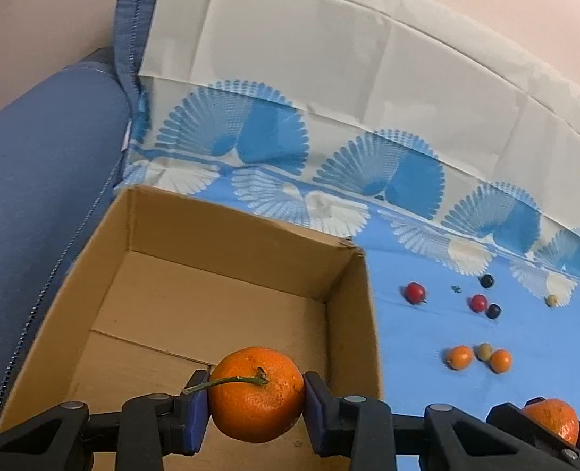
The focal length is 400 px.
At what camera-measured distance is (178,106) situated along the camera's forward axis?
64.3 cm

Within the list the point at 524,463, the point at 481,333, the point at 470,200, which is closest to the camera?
the point at 524,463

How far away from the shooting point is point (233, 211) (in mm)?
438

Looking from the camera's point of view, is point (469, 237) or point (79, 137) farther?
point (469, 237)

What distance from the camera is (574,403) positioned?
1.755 ft

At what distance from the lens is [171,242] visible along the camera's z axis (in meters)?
0.463

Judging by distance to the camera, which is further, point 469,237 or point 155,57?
point 469,237

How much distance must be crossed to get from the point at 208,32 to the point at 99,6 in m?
0.341

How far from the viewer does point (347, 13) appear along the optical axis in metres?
0.603

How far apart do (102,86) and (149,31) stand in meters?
0.128

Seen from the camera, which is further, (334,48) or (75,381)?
(334,48)

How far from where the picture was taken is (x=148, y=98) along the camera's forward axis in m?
0.629

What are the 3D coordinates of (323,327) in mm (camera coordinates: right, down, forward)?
(42, 113, 477)

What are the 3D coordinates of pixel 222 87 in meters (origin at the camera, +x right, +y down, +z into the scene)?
(-0.111, -0.257, 0.642)

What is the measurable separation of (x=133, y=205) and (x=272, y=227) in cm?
16.2

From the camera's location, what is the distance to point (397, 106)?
684 mm

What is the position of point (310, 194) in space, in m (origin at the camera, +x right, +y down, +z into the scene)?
(0.038, -0.078, 0.738)

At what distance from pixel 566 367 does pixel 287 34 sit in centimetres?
79.9

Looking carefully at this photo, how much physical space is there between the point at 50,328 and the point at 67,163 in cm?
24.2

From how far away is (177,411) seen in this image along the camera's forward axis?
0.310 ft

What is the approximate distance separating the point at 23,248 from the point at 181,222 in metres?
0.184

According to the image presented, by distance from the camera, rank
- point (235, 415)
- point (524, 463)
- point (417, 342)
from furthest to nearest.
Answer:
point (417, 342) > point (235, 415) > point (524, 463)

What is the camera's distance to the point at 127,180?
646 millimetres
